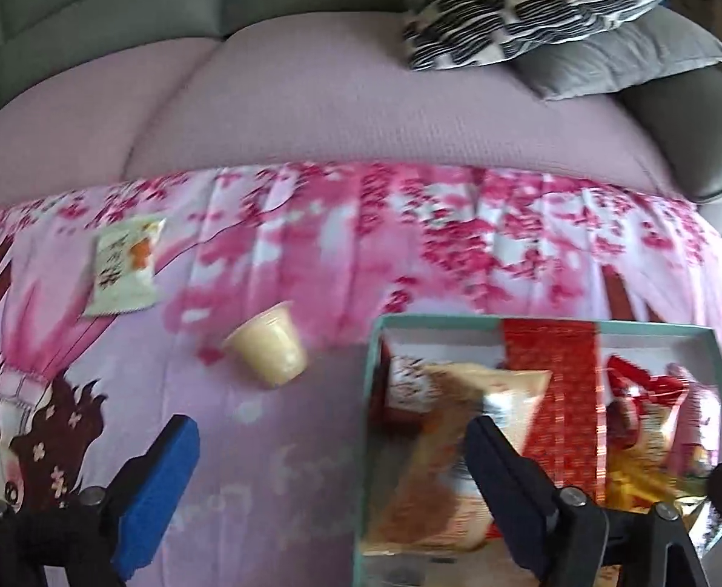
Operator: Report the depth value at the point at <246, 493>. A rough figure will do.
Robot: 17cm
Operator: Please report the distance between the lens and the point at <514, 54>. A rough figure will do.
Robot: 37cm
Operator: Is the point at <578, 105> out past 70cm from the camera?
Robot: nope
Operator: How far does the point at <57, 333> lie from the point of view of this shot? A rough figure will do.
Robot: 22cm
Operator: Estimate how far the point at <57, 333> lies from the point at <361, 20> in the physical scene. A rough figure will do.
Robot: 67cm
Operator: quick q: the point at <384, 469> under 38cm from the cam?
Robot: yep
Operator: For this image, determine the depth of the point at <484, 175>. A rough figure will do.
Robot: 32cm
